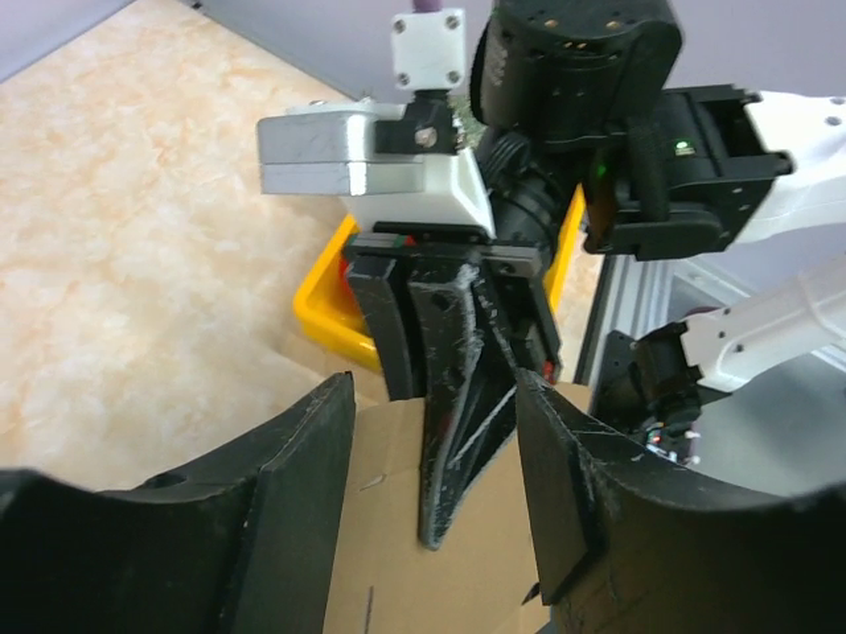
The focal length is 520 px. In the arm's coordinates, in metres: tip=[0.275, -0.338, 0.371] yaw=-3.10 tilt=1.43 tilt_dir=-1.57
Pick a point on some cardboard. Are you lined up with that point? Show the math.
Cardboard: pixel (394, 587)
Spot straight below the gripper: (391, 438)
Error right in the picture ≈ 0.012 m
Error up in the picture ≈ -0.048 m
Picture right, in the arm's axes = (cos(yaw), sin(yaw)) = (cos(-3.10), sin(-3.10)) = (-0.999, -0.042)
Picture up, in the arm's axes = (-sin(yaw), cos(yaw)) = (0.042, -0.999)
Move = error right × picture right + error up × picture up = 0.012 × (-0.999, -0.042) + (-0.048) × (0.042, -0.999) = (-0.014, 0.047) m
New position = tip + move = (0.275, -0.338) + (-0.014, 0.047) = (0.261, -0.291) m
Distance to move = √((-0.014)² + 0.047²) = 0.049 m
Lined up (within 0.02 m)? 0.049 ≥ 0.02, so no
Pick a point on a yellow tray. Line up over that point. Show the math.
Yellow tray: pixel (341, 336)
Spot straight below the gripper: (391, 438)
Error right in the picture ≈ 0.001 m
Error up in the picture ≈ 0.169 m
Picture right, in the arm's axes = (cos(yaw), sin(yaw)) = (cos(-3.10), sin(-3.10)) = (-0.999, -0.042)
Picture up, in the arm's axes = (-sin(yaw), cos(yaw)) = (0.042, -0.999)
Move = error right × picture right + error up × picture up = 0.001 × (-0.999, -0.042) + 0.169 × (0.042, -0.999) = (0.006, -0.169) m
New position = tip + move = (0.275, -0.338) + (0.006, -0.169) = (0.281, -0.507) m
Distance to move = √(0.006² + (-0.169)²) = 0.169 m
Lined up to begin with (within 0.02 m)? 0.169 ≥ 0.02, so no
